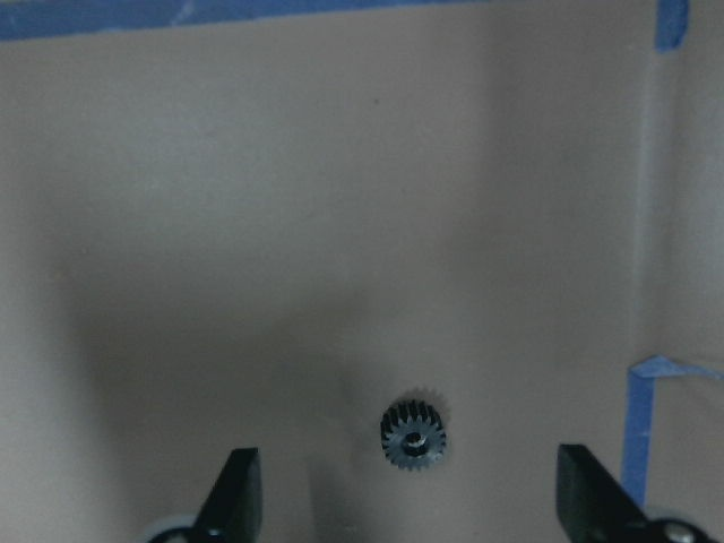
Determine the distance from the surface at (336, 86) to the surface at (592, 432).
150 mm.
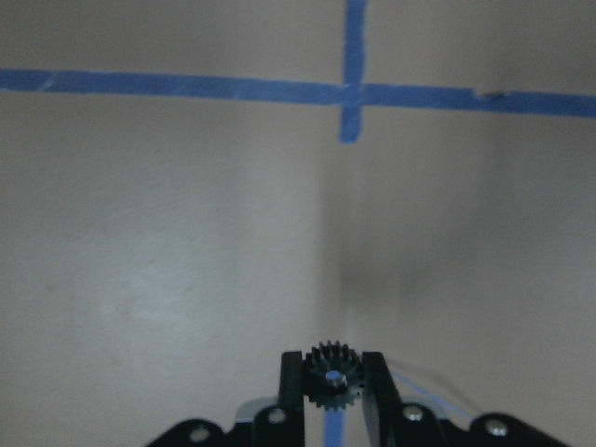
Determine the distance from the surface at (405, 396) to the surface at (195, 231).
132 mm.
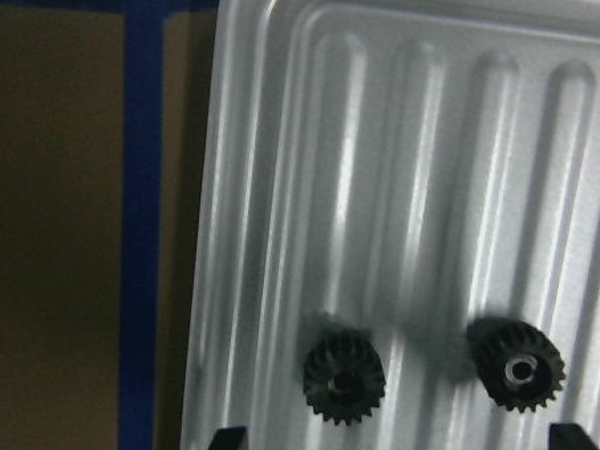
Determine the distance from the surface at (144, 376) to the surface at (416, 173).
93 mm.
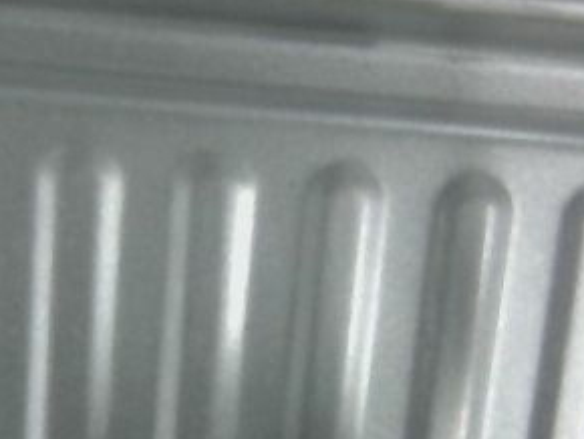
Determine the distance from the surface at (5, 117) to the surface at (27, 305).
28 mm.
